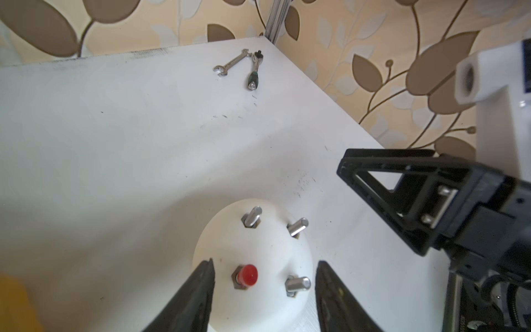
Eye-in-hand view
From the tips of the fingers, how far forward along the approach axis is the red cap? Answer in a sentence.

The along-axis distance from the fingertips to the red cap works out to 1.6 cm.

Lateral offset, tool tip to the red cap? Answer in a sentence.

Taken left-right from the claw, the red cap is located 1.1 cm left.

